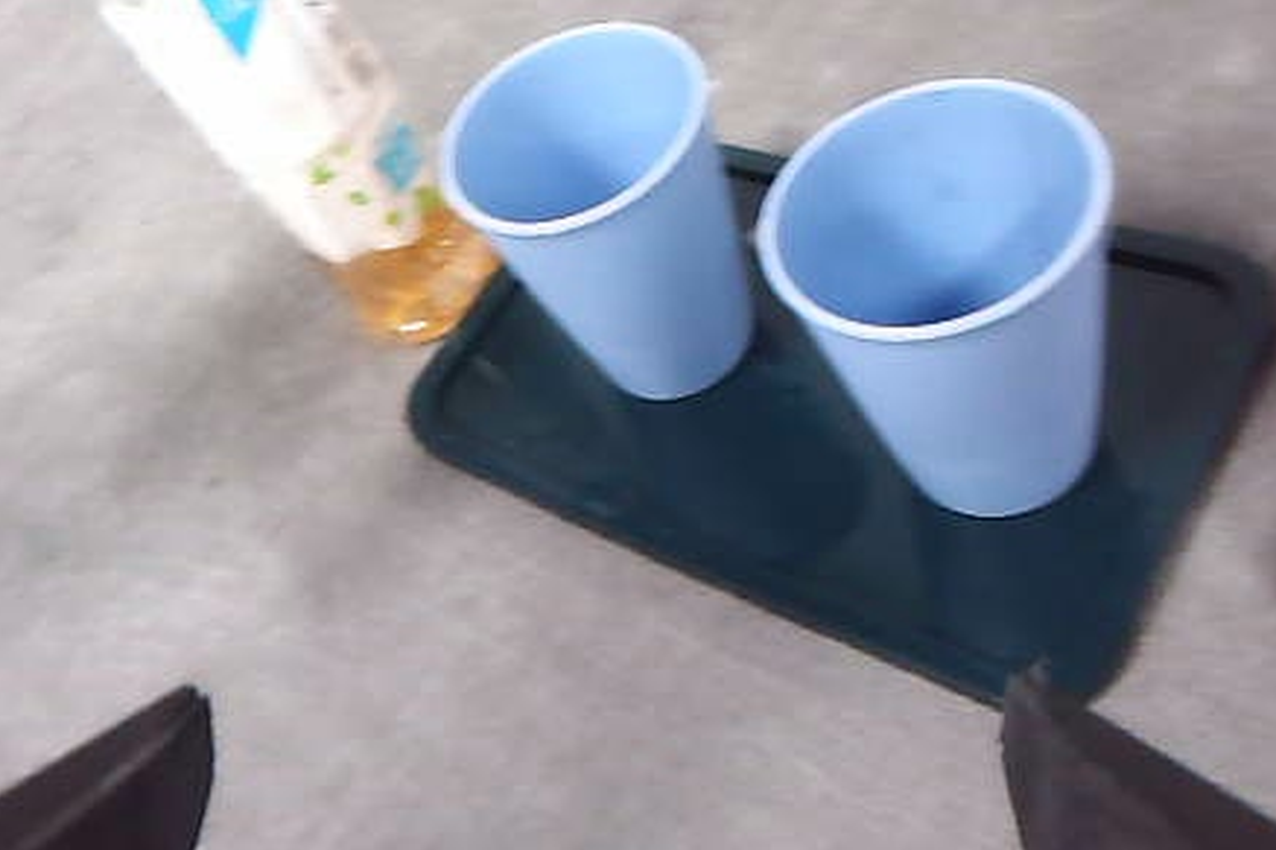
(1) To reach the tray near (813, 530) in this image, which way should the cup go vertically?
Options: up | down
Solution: down
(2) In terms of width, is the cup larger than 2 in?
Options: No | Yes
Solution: Yes
